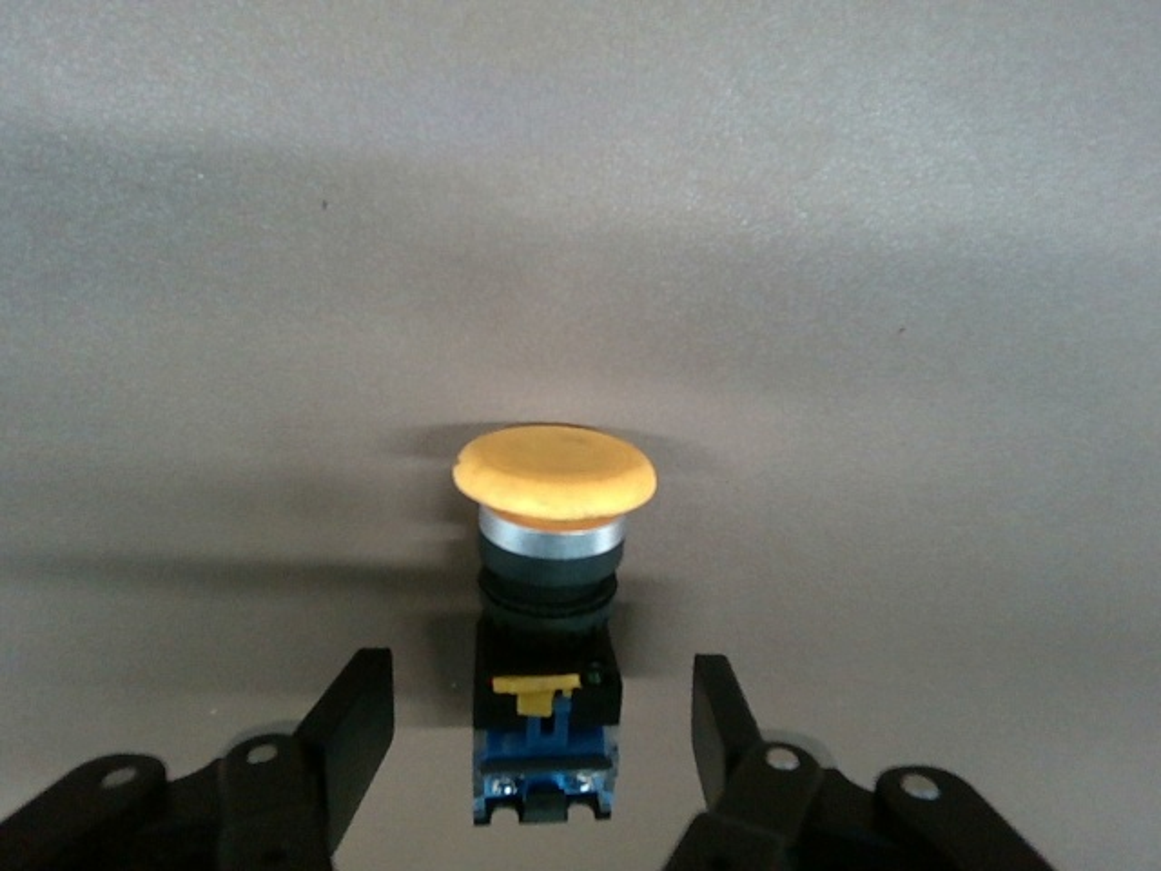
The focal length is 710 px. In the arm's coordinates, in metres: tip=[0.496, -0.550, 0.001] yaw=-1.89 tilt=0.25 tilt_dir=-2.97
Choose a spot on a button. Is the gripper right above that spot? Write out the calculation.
Button: pixel (548, 577)
Where the gripper would land: (542, 709)
Gap right in the picture ≈ 0.002 m
Gap up in the picture ≈ 0.046 m
Picture right, in the arm's axes = (cos(yaw), sin(yaw)) = (cos(-1.89), sin(-1.89)) = (-0.314, -0.949)
Picture up, in the arm's axes = (-sin(yaw), cos(yaw)) = (0.949, -0.314)
Move = gap right × picture right + gap up × picture up = 0.002 × (-0.314, -0.949) + 0.046 × (0.949, -0.314) = (0.043, -0.016) m
Goal = tip + move = (0.496, -0.550) + (0.043, -0.016) = (0.539, -0.566) m
Length of the move = √(0.043² + (-0.016)²) = 0.046 m
Lined up (within 0.02 m)? 0.046 ≥ 0.02, so no
